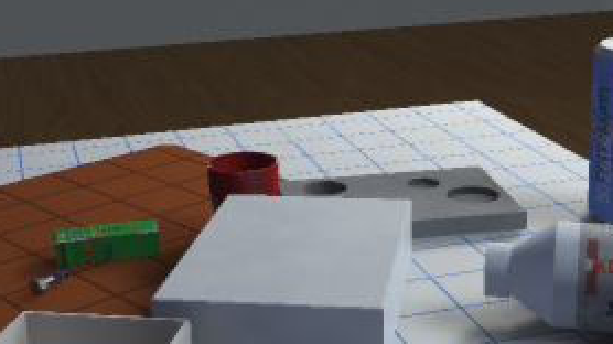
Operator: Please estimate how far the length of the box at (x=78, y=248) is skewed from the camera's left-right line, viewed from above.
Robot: ~15 deg.
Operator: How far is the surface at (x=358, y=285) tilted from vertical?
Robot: ~90 deg.
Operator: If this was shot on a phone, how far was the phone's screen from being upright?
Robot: ~18 deg.
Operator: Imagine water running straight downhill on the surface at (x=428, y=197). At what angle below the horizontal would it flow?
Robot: ~4 deg.
